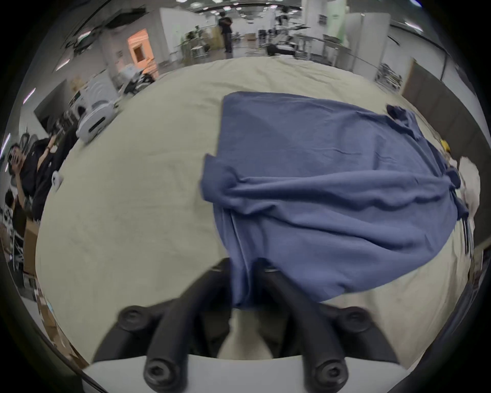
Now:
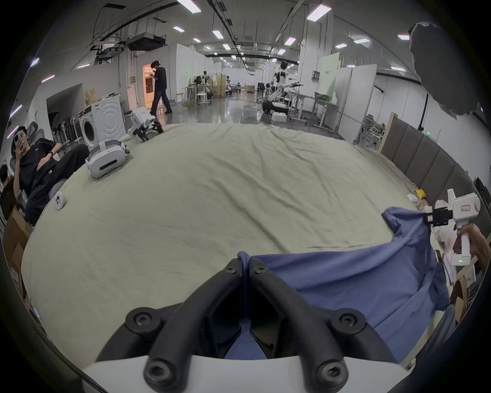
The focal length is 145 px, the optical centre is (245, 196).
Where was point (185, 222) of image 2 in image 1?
[172, 143]
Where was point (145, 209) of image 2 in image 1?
[130, 145]
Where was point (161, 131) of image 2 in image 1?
[153, 81]
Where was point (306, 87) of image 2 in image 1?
[313, 30]
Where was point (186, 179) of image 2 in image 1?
[178, 105]
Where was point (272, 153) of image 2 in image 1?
[281, 74]
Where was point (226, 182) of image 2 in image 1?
[226, 97]
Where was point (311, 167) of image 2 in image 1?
[330, 87]
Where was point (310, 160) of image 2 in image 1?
[327, 82]
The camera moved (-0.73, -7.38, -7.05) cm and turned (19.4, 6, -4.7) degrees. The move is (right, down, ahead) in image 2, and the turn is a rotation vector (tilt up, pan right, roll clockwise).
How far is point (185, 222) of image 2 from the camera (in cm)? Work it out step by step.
Same point in image 1: (172, 143)
Lens distortion: too large to triangulate
Estimated depth ≈ 26.5 cm
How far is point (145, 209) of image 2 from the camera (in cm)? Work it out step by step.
Same point in image 1: (130, 145)
Lens distortion: too large to triangulate
Estimated depth ≈ 27.6 cm
